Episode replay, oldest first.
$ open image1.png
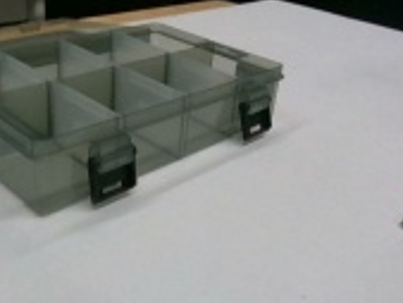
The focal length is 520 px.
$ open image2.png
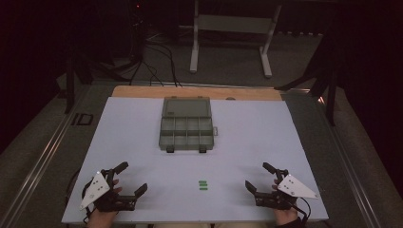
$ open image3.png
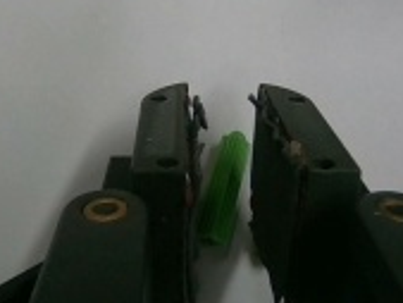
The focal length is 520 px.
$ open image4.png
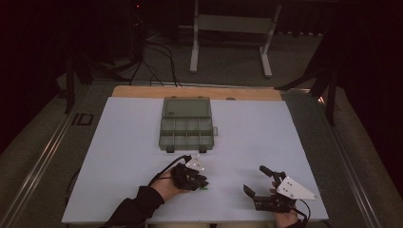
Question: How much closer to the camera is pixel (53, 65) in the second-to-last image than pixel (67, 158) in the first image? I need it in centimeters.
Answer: 12.6 centimetres

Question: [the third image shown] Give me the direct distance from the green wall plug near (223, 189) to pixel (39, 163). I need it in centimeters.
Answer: 4.0 centimetres

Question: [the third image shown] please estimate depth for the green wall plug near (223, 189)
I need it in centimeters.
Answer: 10.9 centimetres

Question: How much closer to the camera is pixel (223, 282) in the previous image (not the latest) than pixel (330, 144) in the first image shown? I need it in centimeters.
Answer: 24.0 centimetres

